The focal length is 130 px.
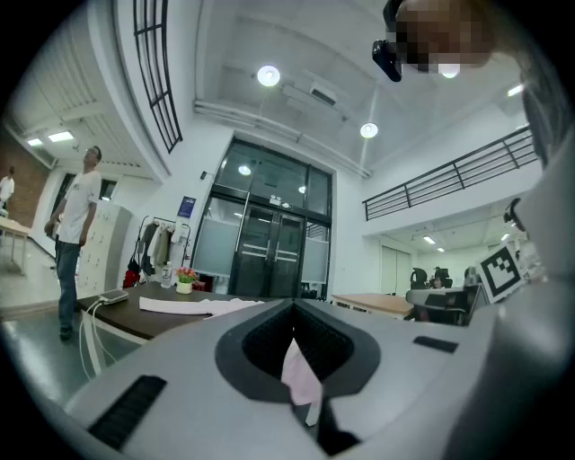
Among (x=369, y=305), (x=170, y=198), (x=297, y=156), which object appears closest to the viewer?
(x=369, y=305)

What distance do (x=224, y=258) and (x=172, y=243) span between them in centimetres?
112.1

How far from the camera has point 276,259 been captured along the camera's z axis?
3.27 m

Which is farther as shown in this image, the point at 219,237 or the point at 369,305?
the point at 219,237

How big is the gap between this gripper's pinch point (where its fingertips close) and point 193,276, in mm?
1085

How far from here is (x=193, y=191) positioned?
2515mm

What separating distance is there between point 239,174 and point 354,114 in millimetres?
3804

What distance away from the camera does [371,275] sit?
404.8cm

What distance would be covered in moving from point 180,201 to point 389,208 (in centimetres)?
547.1

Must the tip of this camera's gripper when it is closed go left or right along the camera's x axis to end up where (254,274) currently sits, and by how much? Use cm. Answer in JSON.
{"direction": "left", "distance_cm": 82.5}

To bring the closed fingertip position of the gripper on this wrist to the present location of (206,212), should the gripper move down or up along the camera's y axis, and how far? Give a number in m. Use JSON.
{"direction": "up", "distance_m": 0.496}

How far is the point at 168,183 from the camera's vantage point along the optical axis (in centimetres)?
230.5

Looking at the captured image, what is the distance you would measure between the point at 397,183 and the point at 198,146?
5.68 meters

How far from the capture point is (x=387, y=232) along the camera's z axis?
3512 millimetres

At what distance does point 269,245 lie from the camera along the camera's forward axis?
3.27 m

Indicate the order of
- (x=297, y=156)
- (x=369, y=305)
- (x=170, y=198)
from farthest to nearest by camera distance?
(x=297, y=156) → (x=170, y=198) → (x=369, y=305)

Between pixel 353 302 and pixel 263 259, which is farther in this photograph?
pixel 263 259

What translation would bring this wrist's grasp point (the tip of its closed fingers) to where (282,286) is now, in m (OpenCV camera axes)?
(-0.196, 1.294, 3.081)

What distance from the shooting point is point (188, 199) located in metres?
2.44

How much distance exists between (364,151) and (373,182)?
1.21m

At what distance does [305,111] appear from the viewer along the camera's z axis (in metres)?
3.11

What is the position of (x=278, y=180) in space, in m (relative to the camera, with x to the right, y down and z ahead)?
(-0.329, -1.499, 3.816)

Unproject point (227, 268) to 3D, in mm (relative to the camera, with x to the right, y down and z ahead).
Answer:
(-1398, 827, 2830)

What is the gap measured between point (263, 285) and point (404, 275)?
6.33 m

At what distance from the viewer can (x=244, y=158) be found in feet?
11.62

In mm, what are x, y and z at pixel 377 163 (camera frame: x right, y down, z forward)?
(3129, -2449, 4070)

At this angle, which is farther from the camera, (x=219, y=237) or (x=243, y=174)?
(x=243, y=174)
